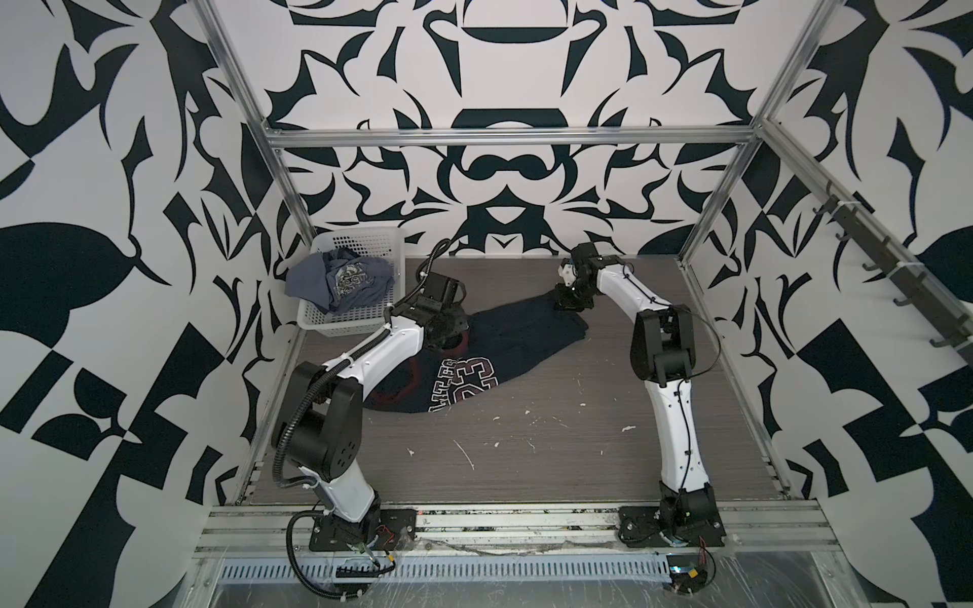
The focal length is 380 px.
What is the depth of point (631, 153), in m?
1.019
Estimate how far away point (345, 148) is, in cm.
99.8
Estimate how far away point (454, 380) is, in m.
0.951
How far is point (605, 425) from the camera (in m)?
0.888
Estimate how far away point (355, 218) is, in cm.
116.8
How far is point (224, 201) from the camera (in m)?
0.826
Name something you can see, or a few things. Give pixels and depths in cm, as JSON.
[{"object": "navy tank top red trim", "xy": [451, 371], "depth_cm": 92.2}, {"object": "aluminium frame enclosure", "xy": [278, 137], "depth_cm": 94.1}, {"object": "white plastic laundry basket", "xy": [387, 244], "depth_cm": 120.2}, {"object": "grey blue printed tank top", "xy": [342, 280], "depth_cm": 107.1}]
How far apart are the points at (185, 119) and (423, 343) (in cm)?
61.7
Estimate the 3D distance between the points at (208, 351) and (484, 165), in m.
0.774
